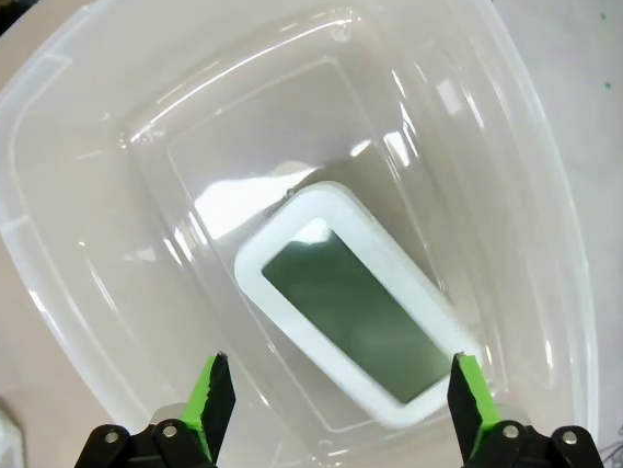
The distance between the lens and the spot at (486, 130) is 20.3 cm.
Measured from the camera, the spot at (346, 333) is 19.8 cm away.
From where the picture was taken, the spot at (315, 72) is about 20.8 cm away.
